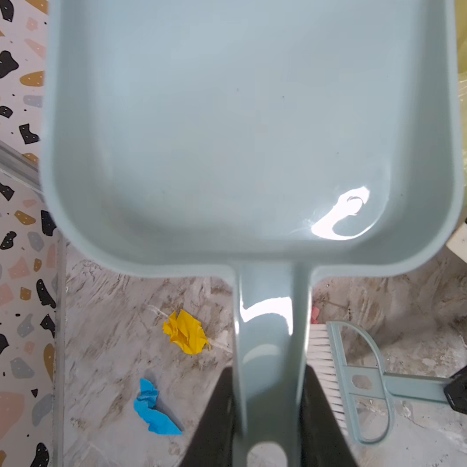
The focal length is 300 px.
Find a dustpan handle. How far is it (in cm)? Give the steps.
Location: (273, 285)
Opposite edges: (234, 364), (304, 365)
Apparent size = sqrt((304 - 234)^2 + (365 - 364)^2) = 70 px
True size ≈ 1.9 cm
Depth = focal length * true size / apparent size = 300 * 1.9 / 70 = 8.1 cm
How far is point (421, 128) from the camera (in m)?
0.101
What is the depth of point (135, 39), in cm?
9.5
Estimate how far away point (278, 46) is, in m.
0.102
